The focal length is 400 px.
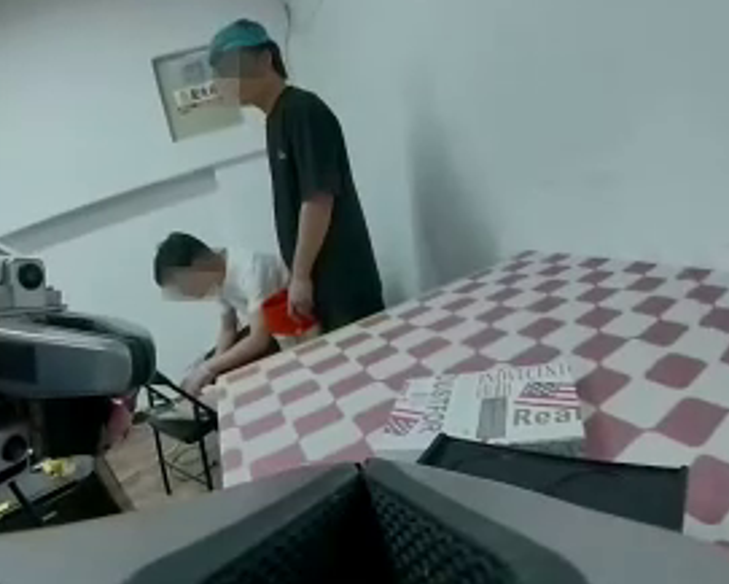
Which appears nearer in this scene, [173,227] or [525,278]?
[525,278]

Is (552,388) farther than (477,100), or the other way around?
(477,100)

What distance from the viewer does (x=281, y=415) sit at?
731mm

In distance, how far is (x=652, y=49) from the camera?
0.641m

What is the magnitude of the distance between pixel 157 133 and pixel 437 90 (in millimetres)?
1797

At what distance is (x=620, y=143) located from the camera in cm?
81.3

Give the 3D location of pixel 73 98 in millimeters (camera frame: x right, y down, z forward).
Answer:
(-1766, -1145, 1989)

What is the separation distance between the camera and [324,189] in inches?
47.39

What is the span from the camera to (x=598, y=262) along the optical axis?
0.965 meters

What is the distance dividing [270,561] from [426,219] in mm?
1768

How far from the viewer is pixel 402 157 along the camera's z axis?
5.750 feet

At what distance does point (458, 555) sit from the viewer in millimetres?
72

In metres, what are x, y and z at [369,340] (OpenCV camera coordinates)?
(0.013, 0.115, 0.955)

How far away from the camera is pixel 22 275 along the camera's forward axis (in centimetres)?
21.3

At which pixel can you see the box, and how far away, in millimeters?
(560,480), 326 millimeters

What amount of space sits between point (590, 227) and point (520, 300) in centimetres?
31.7

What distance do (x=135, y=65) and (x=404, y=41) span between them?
1765mm

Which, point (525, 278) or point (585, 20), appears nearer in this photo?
point (585, 20)
